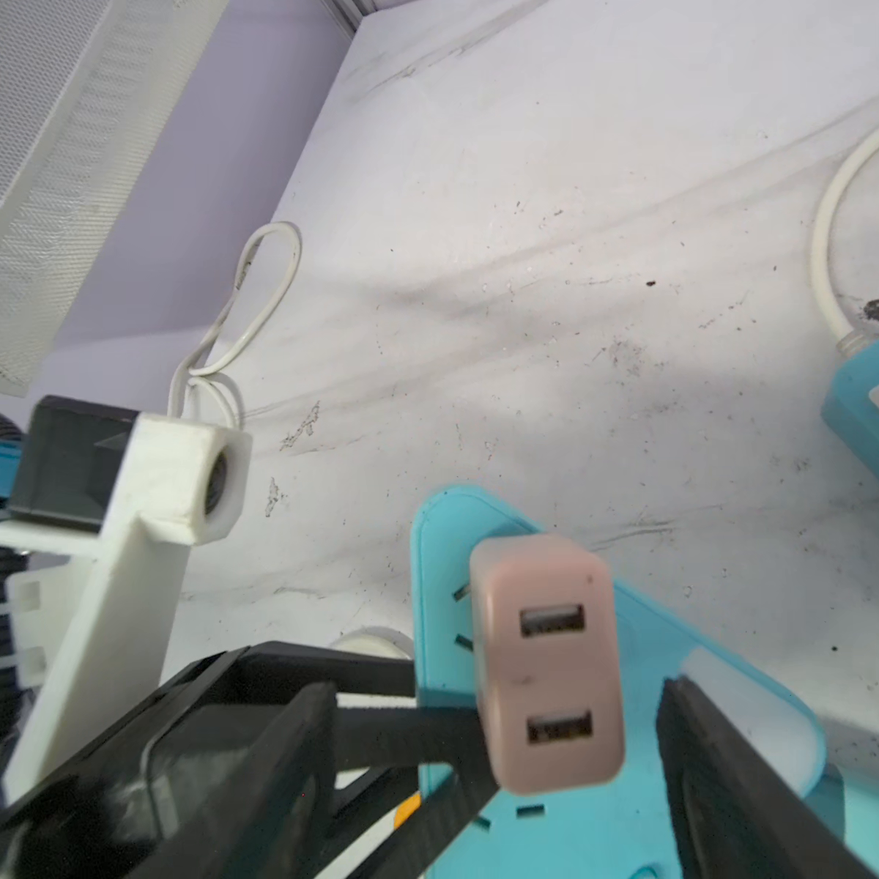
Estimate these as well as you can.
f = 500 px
[request] Which edge of the image, left or right, is the socket at <636, 653> closer to than the gripper is?
[reply] Right
[request] If the socket at <636, 653> were pushed directly toward the centre of the photo, which way would it move in the image, left or right?
[reply] Left
[request] If a depth cutoff kept only the closer of the socket at <636, 653> and the pink plug at <546, 661>, would the socket at <636, 653> be cut out?
[reply] Yes
